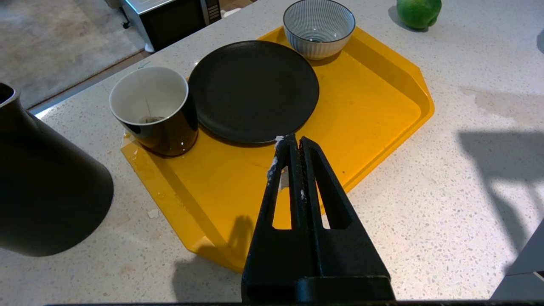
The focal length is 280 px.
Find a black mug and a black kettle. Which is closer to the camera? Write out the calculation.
Black mug: pixel (151, 103), depth ~ 37.2 cm
Black kettle: pixel (55, 182), depth ~ 27.8 cm
Depths: 27.8 < 37.2
Answer: black kettle
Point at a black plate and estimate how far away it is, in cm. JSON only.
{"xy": [253, 85], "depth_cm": 44.2}
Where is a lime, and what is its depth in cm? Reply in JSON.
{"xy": [414, 13], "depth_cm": 50.1}
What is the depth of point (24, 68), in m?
1.75
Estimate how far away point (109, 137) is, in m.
0.41
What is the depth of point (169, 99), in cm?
36.8
